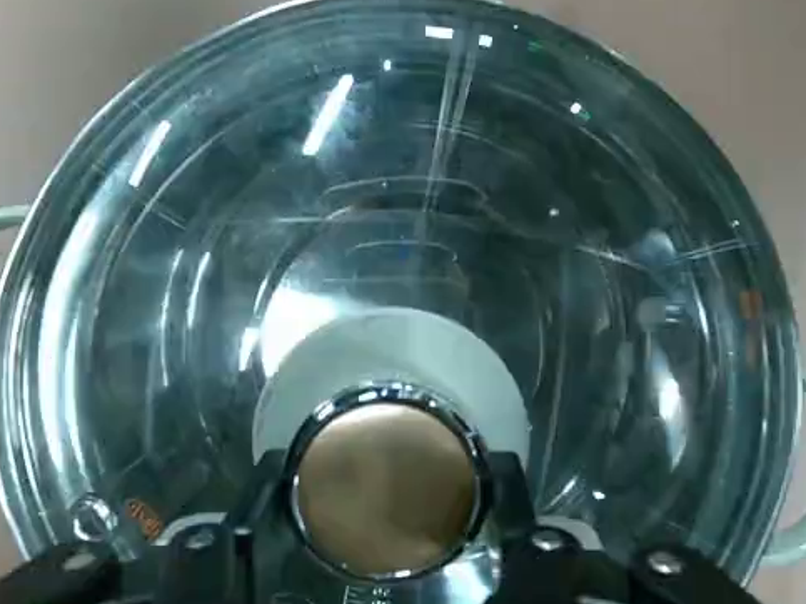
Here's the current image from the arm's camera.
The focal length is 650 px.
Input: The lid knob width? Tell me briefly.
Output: 37 mm, roughly.
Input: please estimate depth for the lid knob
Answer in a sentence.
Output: I'd say 131 mm.
